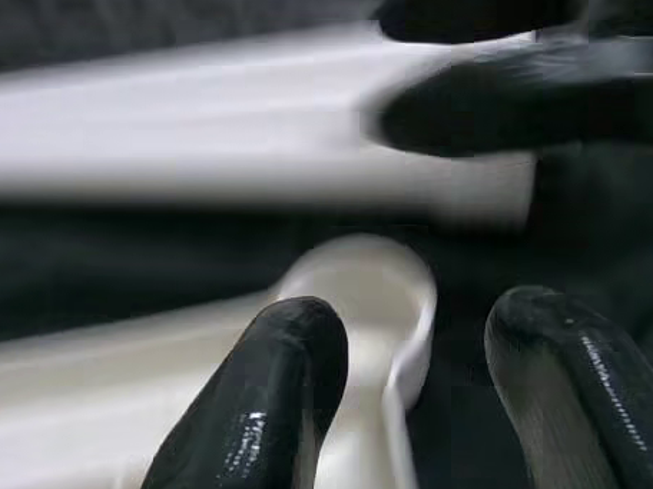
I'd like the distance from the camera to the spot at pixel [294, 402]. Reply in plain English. The z-distance from the camera to the spot at pixel [294, 402] is 67 millimetres.
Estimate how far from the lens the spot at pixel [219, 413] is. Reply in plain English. The camera is separated from the spot at pixel [219, 413] by 65 millimetres.
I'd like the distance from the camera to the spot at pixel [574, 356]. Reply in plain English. The spot at pixel [574, 356] lies at roughly 68 millimetres from the camera.
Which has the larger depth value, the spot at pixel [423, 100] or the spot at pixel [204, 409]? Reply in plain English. Of the spot at pixel [423, 100] and the spot at pixel [204, 409], the more remote from the camera is the spot at pixel [423, 100].
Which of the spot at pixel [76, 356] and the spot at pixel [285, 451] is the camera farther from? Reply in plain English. Between the spot at pixel [285, 451] and the spot at pixel [76, 356], the one that lies farther from the camera is the spot at pixel [76, 356].
